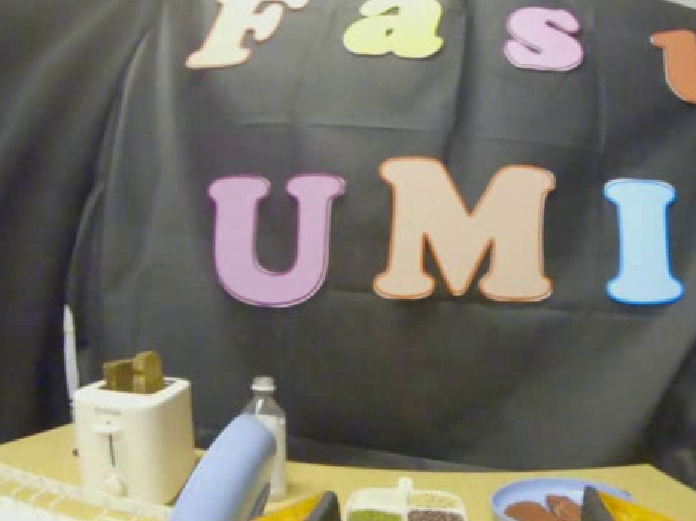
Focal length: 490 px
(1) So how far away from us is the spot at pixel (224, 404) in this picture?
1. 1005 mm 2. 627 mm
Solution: 1
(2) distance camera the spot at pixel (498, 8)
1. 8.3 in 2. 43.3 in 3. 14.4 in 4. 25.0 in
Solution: 2
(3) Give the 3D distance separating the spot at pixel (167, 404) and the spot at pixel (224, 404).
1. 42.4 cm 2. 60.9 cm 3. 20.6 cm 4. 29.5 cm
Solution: 1
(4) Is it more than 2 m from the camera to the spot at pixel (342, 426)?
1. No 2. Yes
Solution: 1
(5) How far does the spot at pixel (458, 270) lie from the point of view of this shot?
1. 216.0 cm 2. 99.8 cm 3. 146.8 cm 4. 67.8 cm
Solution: 2
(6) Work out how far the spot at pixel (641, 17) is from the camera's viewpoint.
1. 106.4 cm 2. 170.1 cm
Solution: 1
